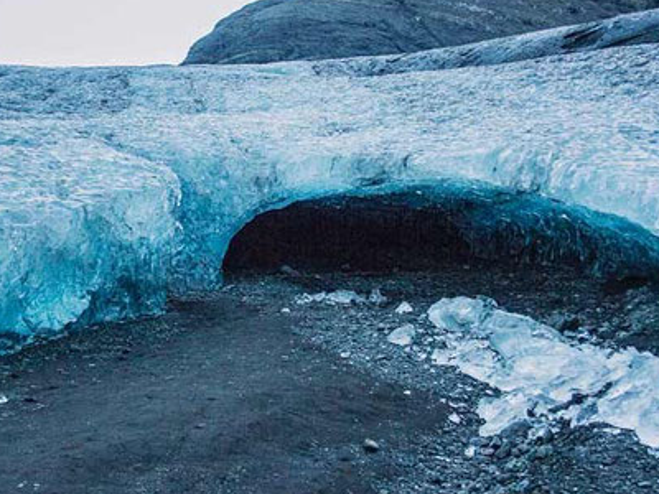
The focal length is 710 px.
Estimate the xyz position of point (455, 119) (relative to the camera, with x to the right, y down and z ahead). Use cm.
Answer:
(166, -171, 979)

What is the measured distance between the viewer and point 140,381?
6105mm

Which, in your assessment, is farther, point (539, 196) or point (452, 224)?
point (452, 224)

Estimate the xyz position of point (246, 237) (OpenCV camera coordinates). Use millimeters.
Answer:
(-1294, -139, 10846)

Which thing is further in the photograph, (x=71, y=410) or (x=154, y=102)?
(x=154, y=102)

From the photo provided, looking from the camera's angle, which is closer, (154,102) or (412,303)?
(412,303)

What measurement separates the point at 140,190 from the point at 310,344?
9.04 ft

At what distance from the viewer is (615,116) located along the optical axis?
844cm

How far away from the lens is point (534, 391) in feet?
19.1

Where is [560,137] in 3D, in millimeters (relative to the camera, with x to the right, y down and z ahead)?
(2482, -1190, 8047)

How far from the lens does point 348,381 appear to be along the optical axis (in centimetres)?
605

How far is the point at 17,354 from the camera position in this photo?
267 inches

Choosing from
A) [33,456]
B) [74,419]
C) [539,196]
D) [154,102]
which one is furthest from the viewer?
[154,102]

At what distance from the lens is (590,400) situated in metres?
5.20

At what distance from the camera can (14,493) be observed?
385 cm

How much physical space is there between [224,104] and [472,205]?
536 cm

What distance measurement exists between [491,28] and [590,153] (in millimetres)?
23028

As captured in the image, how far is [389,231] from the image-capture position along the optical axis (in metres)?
10.3

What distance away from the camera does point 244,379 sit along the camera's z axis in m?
5.99

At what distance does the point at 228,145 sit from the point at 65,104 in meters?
4.62

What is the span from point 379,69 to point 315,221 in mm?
5840

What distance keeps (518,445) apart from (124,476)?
8.42 ft

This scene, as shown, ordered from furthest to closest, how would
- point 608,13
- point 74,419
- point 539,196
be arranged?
point 608,13, point 539,196, point 74,419
